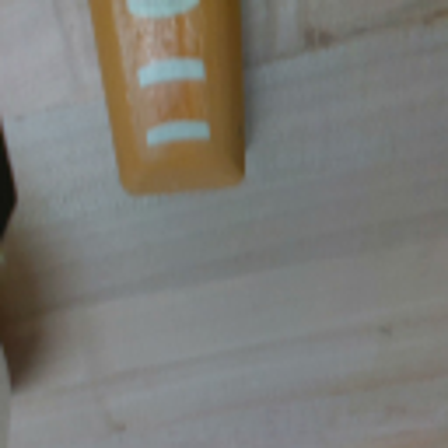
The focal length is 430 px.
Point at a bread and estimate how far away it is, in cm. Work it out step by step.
Pixel: (173, 92)
Edge pixels: (107, 98), (244, 92)
Apparent size = √((244 − 107)² + (98 − 92)²) = 137 px
True size ≈ 4.4 cm
Distance = focal length × true size ÷ apparent size = 430 × 4.4 ÷ 137 = 13.8 cm
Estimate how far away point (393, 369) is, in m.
0.226
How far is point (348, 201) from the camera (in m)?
0.183
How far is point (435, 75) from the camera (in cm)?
16.0
